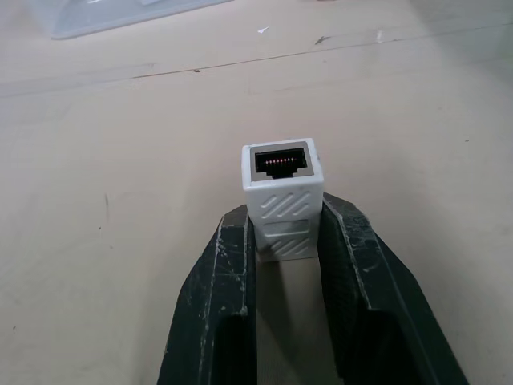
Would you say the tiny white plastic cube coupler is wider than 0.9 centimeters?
yes
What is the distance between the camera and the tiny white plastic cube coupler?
about 8 centimeters
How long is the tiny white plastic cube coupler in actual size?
about 4 centimeters
